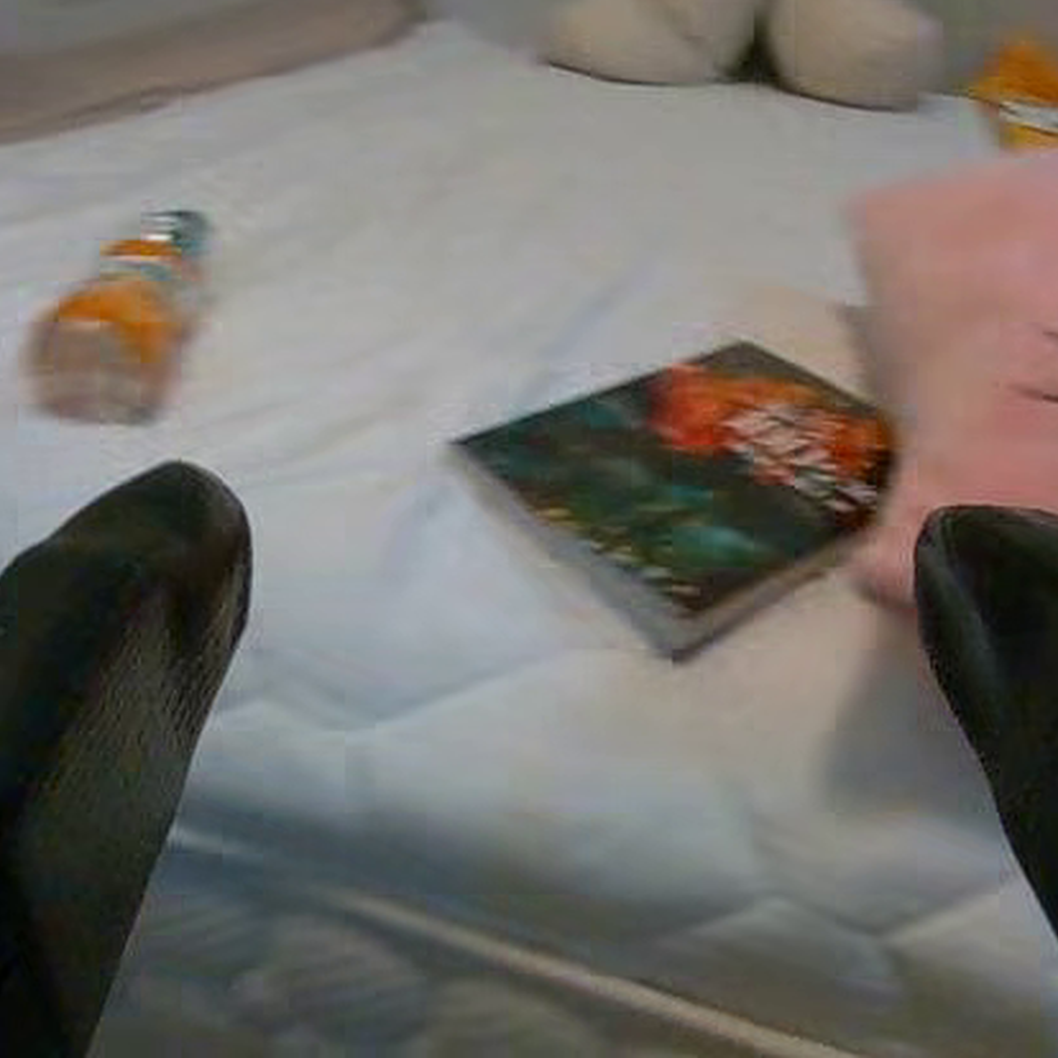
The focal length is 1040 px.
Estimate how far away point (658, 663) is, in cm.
37.4
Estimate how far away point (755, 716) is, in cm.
35.8
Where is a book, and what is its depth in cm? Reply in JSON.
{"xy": [709, 481], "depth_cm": 44.4}
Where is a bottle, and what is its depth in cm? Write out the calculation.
Pixel: (103, 353)
Edge pixels: (71, 291), (185, 337)
Apparent size = √((185 − 71)² + (337 − 291)²) = 123 px
Real size ≈ 5.4 cm
Distance = focal length × real size ÷ apparent size = 1040 × 5.4 ÷ 123 = 45.7 cm
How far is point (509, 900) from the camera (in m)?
0.352
